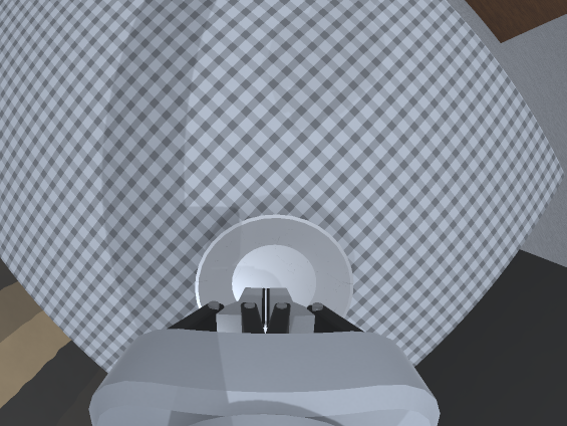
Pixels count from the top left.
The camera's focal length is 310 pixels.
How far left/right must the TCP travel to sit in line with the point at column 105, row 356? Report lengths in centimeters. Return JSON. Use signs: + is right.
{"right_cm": -19.6}
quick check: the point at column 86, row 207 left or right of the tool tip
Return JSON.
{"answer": "left"}
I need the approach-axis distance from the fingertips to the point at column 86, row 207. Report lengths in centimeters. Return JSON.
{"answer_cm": 14.2}
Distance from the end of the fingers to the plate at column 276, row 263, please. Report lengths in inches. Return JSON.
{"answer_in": 5.6}
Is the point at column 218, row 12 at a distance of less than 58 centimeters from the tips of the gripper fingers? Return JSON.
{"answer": true}
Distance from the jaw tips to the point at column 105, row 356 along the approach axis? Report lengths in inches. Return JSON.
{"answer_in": 5.6}
